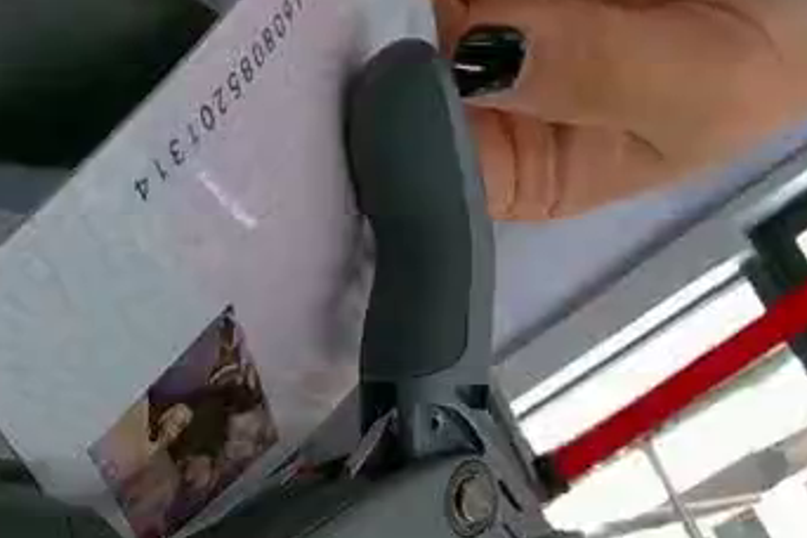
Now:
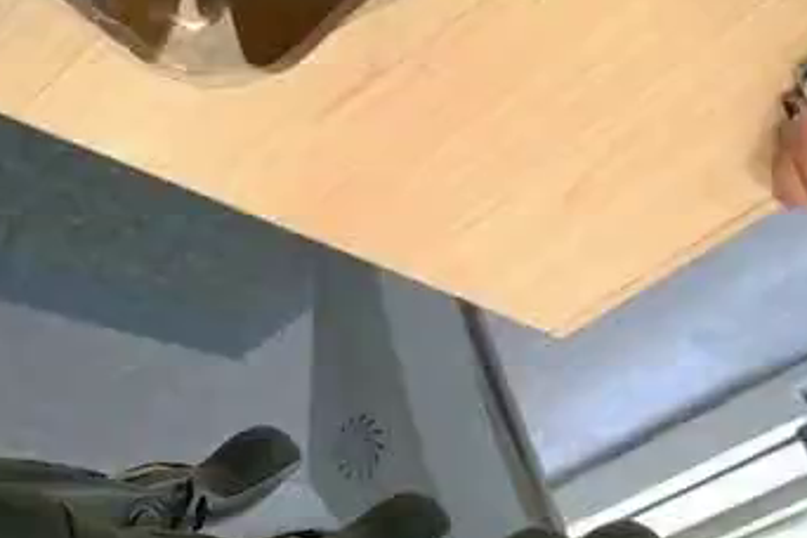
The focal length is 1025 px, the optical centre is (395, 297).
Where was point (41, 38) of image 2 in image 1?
out of view
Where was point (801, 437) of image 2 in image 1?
[745, 272]
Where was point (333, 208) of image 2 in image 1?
out of view
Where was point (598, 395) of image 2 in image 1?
[537, 250]
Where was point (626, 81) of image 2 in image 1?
out of view
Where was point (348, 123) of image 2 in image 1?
out of view
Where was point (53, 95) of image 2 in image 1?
out of view
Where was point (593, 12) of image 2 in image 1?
out of view
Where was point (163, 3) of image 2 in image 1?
out of view
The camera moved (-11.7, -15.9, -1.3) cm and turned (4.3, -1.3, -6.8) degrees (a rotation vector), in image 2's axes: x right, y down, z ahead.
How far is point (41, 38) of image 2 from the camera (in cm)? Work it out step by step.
In image 1: out of view, so can't triangulate
Estimated depth ≈ 34.2 cm
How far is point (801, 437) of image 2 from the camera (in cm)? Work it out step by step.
In image 1: (745, 272)
Lens distortion: small
Without the rotation = (745, 272) rotated by (-4.3, 1.3, 6.8) degrees = (768, 392)
Shift in y = 392 − 437 = -45 px
Pixels from centre = 392 − 297 = 95 px
Depth = (focal length × move down − pixels from centre × move ahead) / shift = (1025 × (-15.9) − 95 × (-1.3)) / (-45) = (-16297.5 − (-123.5)) / (-45) = -16174 / (-45) = 359.4 cm
